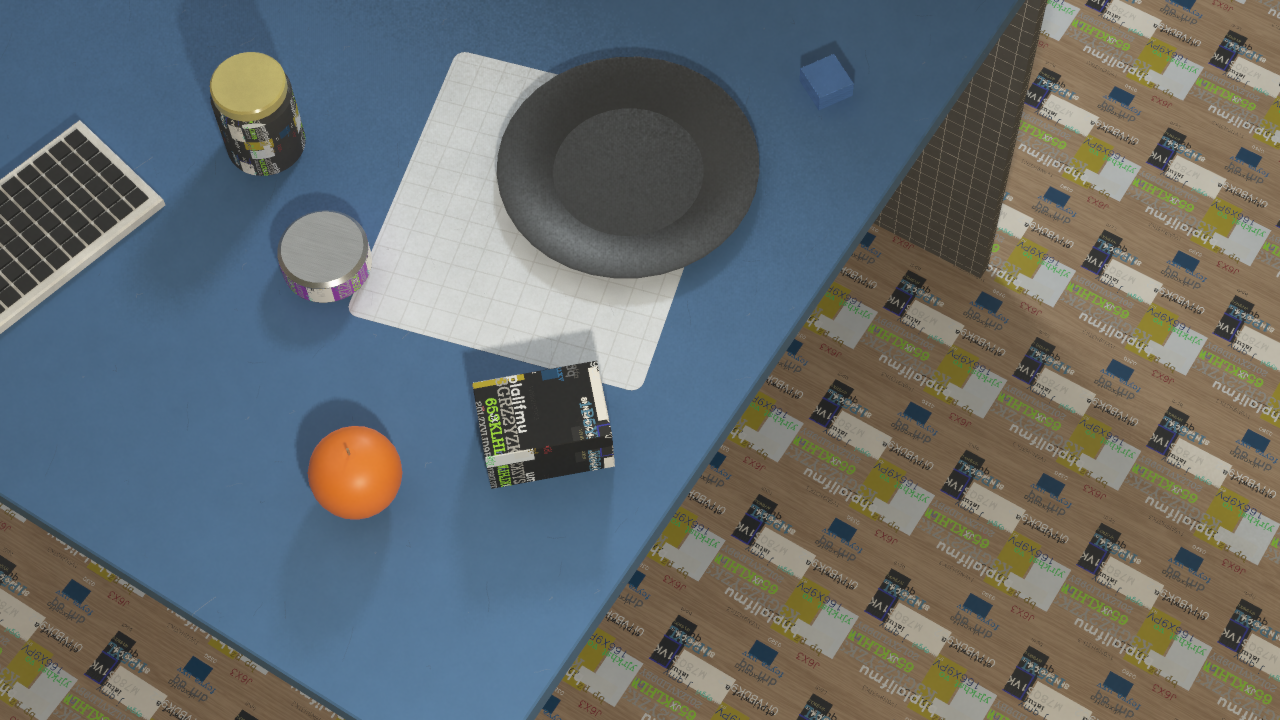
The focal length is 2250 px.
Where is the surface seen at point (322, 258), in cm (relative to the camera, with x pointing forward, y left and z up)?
(208.9, 29.5, 9.4)

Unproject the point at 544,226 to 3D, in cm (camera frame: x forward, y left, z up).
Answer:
(212.6, 9.0, 12.6)

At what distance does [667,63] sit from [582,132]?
11.0cm

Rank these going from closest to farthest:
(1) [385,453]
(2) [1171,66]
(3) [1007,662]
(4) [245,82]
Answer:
1. (1) [385,453]
2. (4) [245,82]
3. (3) [1007,662]
4. (2) [1171,66]

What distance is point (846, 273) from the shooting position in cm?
281.5

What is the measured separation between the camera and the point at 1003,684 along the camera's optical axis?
255.9 cm

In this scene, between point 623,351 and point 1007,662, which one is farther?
point 1007,662

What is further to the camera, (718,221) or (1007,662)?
(1007,662)

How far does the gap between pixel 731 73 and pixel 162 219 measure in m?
0.57

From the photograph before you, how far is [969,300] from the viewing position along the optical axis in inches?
109.94

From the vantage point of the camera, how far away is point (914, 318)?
2.78 meters

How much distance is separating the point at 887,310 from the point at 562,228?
2.511ft

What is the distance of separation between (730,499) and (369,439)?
79.7cm

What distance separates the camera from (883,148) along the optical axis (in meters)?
2.17

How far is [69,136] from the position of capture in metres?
2.18

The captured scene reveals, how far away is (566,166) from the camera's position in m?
2.17

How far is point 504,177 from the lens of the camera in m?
2.15
